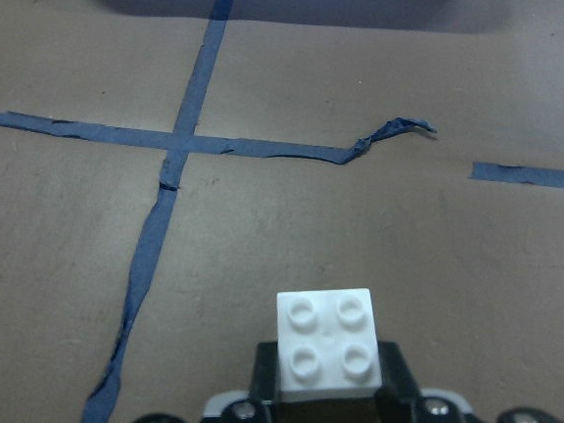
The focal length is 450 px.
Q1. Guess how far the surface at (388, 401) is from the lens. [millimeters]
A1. about 118 mm

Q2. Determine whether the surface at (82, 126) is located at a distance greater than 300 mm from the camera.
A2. no

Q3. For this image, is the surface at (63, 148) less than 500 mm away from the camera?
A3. yes

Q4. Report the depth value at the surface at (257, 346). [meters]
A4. about 0.163 m

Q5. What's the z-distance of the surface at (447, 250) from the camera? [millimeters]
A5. about 182 mm

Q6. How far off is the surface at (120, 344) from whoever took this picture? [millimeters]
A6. about 164 mm

